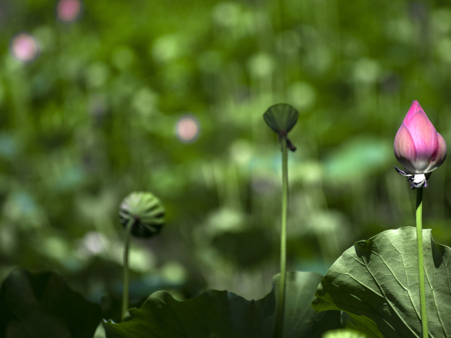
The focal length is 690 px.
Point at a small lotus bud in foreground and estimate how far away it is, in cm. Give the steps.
Position in the image: (418, 147)
Edge pixels: (415, 100), (421, 186)
Apparent size = √((421 - 415)² + (186 - 100)²) = 86 px
Physical size ≈ 10.4 cm
Distance = focal length · physical size / apparent size = 690 · 10.4 / 86 = 83.4 cm
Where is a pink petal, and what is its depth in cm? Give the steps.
Position in the image: (404, 148)
Edge pixels: (401, 123), (409, 171)
Apparent size = √((409 - 401)² + (171 - 123)²) = 49 px
Physical size ≈ 5.9 cm
Distance = focal length · physical size / apparent size = 690 · 5.9 / 49 = 83.1 cm
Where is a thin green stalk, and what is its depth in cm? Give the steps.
Position in the image: (126, 269)
Edge pixels: (121, 321), (130, 218)
Apparent size = √((130 - 121)² + (321 - 218)²) = 103 px
Physical size ≈ 14.8 cm
Distance = focal length · physical size / apparent size = 690 · 14.8 / 103 = 99.1 cm
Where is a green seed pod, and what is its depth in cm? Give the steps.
Position in the image: (142, 214)
Edge pixels: (126, 197), (160, 231)
Apparent size = √((160 - 126)² + (231 - 197)²) = 48 px
Physical size ≈ 7.4 cm
Distance = focal length · physical size / apparent size = 690 · 7.4 / 48 = 106.4 cm
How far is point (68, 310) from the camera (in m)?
1.046
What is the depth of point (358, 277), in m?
0.885
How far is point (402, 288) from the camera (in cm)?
88.5
